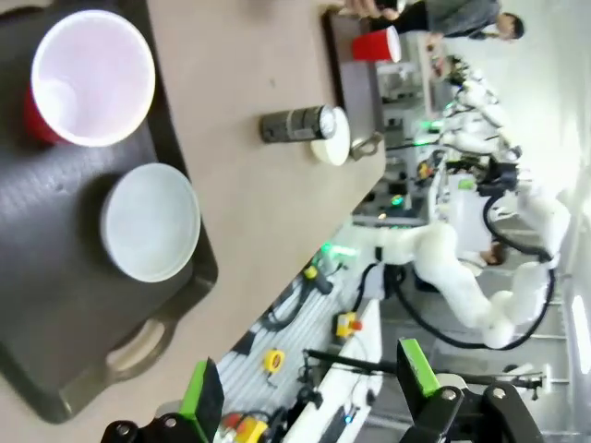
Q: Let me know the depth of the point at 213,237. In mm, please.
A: The point at 213,237 sits about 438mm away.
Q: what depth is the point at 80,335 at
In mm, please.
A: It's 288mm away.
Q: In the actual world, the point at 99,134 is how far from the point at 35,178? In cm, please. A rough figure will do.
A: Best guess: 10cm.
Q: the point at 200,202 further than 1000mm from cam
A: No
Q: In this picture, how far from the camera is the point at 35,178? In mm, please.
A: Its depth is about 239mm.
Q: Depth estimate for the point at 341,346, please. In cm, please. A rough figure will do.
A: Its depth is about 123cm.
